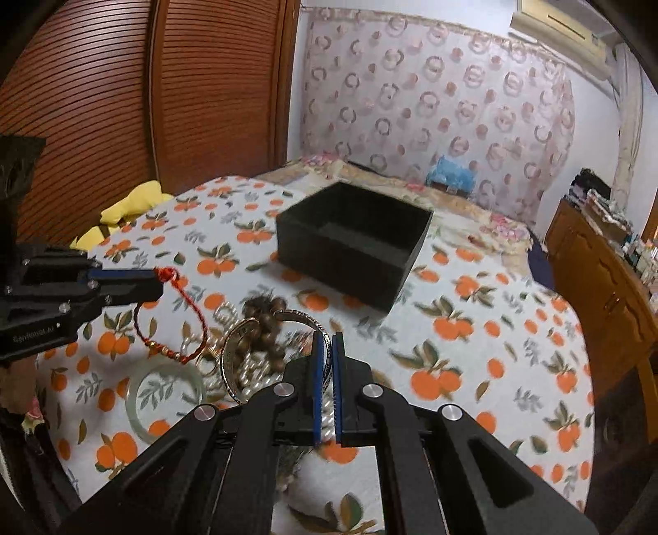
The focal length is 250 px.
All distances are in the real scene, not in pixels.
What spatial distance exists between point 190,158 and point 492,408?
1.116 meters

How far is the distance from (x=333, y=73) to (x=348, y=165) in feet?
3.557

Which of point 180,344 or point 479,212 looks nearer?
point 180,344

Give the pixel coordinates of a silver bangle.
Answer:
[243, 362]

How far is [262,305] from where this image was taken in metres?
0.202

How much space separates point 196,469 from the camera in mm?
44

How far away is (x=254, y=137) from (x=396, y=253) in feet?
3.788

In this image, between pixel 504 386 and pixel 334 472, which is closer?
pixel 334 472

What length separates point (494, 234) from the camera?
1033 mm

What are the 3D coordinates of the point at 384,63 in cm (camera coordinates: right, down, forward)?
(44.5, -167.7, 142.4)

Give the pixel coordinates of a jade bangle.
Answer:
(171, 391)

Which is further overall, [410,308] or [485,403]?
[410,308]

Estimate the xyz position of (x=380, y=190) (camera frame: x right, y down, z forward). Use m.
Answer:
(0.270, -0.447, 1.233)

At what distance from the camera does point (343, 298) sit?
0.237 meters

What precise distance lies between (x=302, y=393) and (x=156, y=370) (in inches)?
6.04

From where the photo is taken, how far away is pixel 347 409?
7.4cm

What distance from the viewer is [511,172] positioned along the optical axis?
4.796 feet

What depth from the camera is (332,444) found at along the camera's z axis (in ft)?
0.453

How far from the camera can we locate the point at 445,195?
1.230 metres
